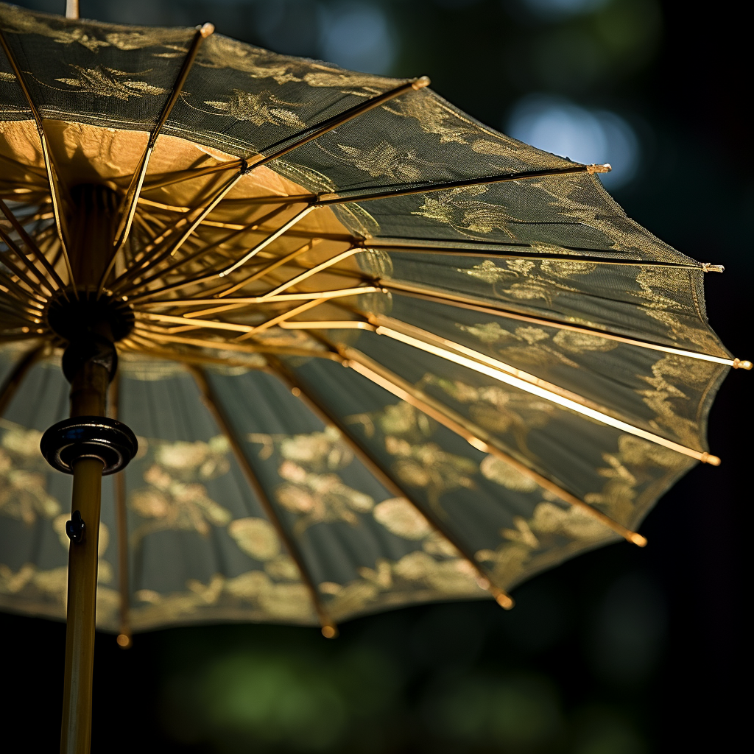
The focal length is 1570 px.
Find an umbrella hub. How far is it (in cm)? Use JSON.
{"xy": [87, 297], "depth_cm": 85.0}
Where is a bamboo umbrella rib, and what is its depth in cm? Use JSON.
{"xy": [546, 322], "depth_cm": 89.1}
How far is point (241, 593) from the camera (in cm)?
105.7
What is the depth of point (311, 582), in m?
1.049
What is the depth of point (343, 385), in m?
0.982
